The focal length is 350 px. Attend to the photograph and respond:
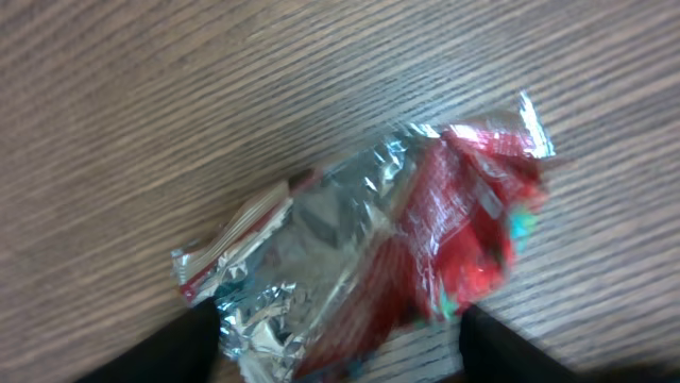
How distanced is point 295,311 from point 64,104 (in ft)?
0.418

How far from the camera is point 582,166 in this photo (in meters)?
0.121

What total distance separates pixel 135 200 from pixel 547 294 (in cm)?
16.0

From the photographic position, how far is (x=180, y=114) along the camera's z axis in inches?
5.34

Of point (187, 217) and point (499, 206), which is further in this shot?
point (187, 217)

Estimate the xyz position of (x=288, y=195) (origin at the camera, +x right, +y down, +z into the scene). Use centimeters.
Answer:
(-1.8, 0.1, 11.9)

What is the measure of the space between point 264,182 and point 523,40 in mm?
108

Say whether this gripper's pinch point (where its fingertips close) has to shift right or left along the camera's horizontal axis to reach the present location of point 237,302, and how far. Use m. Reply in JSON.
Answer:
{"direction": "left", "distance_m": 0.034}

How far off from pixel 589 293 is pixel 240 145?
0.451 feet

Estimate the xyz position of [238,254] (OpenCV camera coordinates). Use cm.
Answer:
(-3.5, 2.1, 11.9)

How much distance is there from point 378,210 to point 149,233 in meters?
0.092

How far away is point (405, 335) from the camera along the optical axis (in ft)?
0.412

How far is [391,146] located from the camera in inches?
4.85

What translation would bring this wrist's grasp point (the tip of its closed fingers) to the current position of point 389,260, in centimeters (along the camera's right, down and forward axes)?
(1.6, -1.2, 1.4)

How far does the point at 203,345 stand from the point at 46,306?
0.106 meters

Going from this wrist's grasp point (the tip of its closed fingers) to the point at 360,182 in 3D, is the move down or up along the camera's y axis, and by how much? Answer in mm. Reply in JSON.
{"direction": "up", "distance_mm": 37}

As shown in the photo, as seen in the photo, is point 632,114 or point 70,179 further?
point 70,179

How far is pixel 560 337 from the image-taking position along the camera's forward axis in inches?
4.76

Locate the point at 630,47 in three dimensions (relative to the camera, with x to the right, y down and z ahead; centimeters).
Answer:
(10.2, -5.1, 12.0)

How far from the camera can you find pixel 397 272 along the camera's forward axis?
4.26 inches

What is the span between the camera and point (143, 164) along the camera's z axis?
13.7 cm

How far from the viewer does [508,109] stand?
0.406ft

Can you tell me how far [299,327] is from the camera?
0.112 meters

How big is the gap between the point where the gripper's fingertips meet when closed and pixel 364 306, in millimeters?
17

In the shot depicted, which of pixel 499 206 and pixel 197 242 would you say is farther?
pixel 197 242
